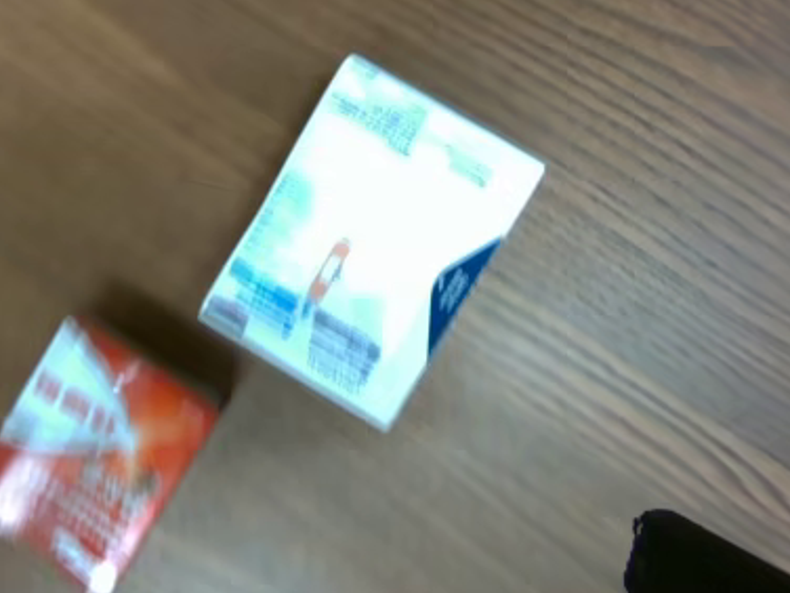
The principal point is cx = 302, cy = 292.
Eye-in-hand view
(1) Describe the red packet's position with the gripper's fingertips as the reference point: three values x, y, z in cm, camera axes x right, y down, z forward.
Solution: (-7.1, 1.7, 16.5)
